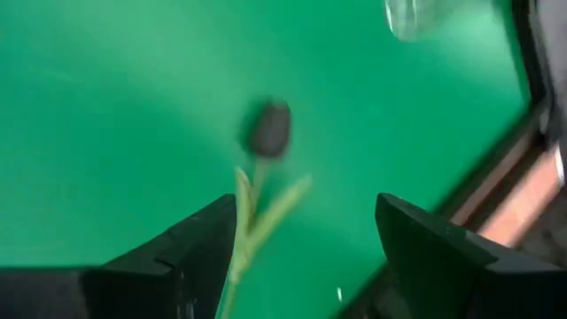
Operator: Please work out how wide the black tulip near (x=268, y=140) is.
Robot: 32 millimetres, roughly.
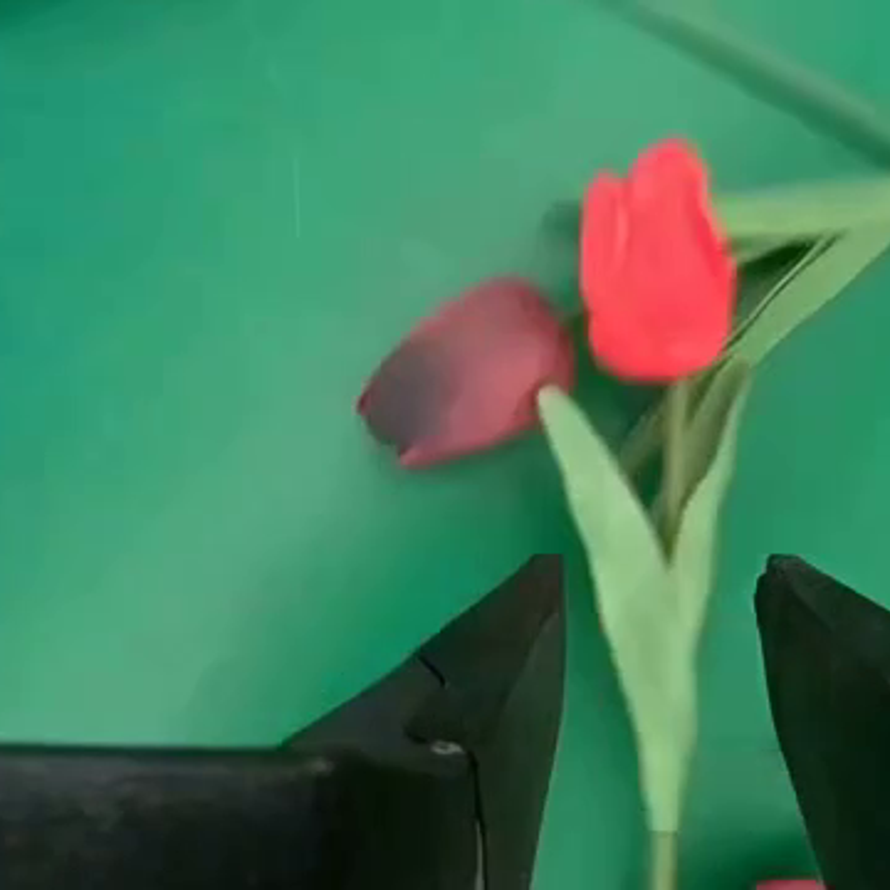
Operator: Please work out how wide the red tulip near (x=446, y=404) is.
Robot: 30 millimetres, roughly.
